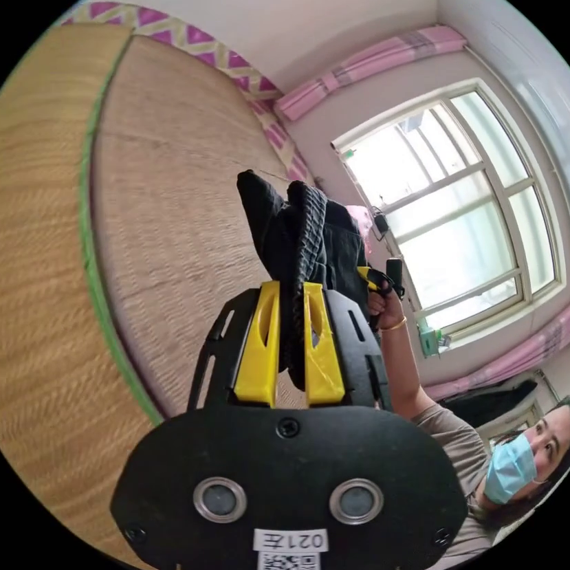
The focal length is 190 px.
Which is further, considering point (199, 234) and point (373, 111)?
point (373, 111)

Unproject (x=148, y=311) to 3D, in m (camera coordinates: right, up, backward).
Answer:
(-0.196, -0.039, -0.238)

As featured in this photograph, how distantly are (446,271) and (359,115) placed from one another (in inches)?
62.69

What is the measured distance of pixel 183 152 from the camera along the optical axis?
1.293 feet

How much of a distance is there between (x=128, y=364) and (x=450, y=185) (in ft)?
6.83

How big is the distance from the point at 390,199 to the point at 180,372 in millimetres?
1815

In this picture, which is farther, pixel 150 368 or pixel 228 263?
pixel 228 263

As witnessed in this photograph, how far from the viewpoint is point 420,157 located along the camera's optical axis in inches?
47.38

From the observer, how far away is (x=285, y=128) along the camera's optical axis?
1.50 m

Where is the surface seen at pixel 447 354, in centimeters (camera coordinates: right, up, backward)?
(156.4, -69.4, -141.1)

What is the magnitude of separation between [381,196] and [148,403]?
187.5 centimetres

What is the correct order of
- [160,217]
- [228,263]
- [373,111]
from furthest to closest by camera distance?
1. [373,111]
2. [228,263]
3. [160,217]

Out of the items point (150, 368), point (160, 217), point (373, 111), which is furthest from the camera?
point (373, 111)

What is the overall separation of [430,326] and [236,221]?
1958mm

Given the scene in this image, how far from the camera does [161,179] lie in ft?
1.06

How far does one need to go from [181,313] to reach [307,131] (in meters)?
1.88

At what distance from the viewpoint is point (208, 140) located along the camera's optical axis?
1.634 ft

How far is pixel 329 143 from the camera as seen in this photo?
4.620 ft

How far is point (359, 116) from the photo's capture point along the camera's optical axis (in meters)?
1.21

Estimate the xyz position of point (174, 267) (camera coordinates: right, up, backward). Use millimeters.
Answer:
(-188, 28, -300)

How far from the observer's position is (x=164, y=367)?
0.746ft

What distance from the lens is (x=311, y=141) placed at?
1459 mm

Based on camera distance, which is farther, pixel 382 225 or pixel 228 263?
pixel 382 225
